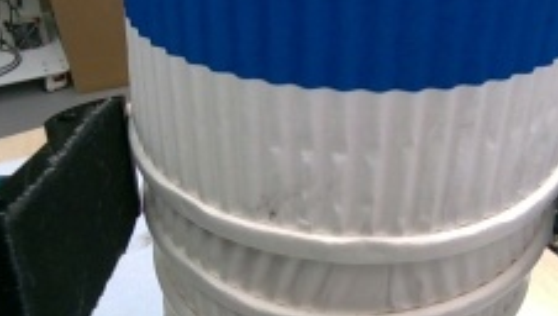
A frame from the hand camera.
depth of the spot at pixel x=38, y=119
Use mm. Looks like 1905 millimetres.
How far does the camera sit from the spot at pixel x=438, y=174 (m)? Approximately 0.06 metres.
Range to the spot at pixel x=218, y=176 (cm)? 6 centimetres.
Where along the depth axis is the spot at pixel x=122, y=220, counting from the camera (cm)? Around 10 centimetres.
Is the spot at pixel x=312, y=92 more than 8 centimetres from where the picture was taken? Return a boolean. false
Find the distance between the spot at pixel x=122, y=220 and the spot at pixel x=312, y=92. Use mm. Best guess: 59 millimetres.
